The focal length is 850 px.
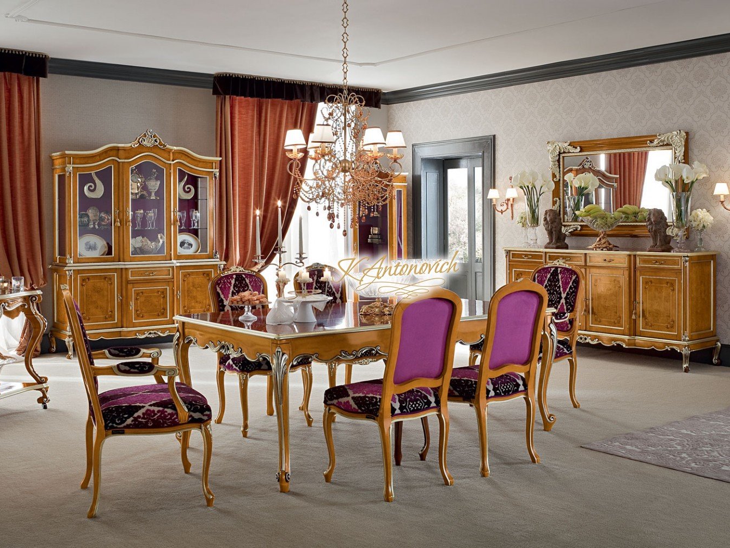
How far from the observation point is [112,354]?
3885 millimetres

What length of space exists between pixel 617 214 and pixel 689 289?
1.11m

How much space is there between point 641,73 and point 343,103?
3720mm

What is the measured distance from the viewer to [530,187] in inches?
321

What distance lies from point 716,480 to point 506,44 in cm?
442

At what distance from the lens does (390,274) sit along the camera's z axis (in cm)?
527

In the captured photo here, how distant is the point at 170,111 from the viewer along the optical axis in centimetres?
858

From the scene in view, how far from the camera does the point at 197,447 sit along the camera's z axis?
4.70 metres

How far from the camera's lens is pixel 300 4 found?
589 cm

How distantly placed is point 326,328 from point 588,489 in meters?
1.42

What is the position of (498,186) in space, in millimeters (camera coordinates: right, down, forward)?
(1419, -929, 8974)

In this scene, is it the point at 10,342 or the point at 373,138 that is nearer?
the point at 373,138

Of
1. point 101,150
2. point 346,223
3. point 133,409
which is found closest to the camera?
point 133,409

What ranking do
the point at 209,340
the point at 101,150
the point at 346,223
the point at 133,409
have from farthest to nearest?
the point at 346,223, the point at 101,150, the point at 209,340, the point at 133,409

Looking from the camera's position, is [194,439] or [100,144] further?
[100,144]

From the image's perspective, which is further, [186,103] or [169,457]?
[186,103]

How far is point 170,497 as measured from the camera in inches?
152

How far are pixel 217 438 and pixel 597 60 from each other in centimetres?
504

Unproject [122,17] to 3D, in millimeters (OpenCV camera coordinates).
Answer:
(-1772, -1872, 6280)

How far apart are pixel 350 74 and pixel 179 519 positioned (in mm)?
6020

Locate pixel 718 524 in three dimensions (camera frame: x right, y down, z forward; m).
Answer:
(1.41, 1.00, 3.33)

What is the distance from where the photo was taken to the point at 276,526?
11.3ft

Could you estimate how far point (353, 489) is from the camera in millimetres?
3906
